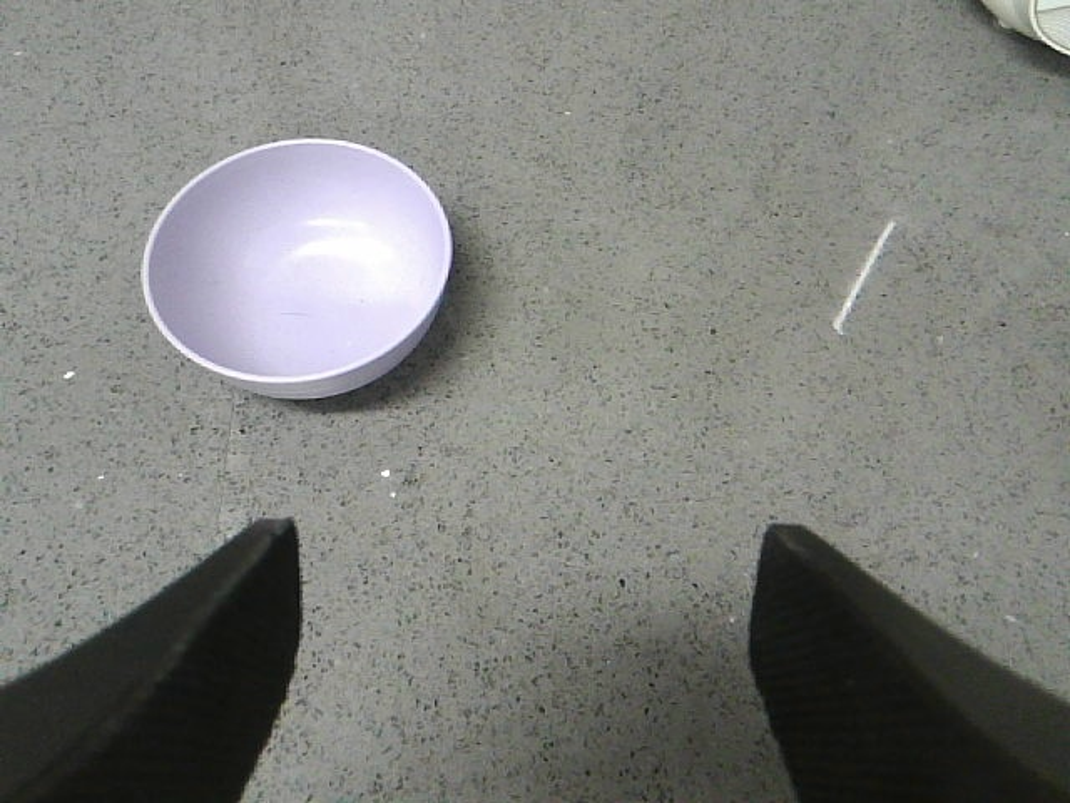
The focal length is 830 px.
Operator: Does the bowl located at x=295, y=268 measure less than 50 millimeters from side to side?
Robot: No
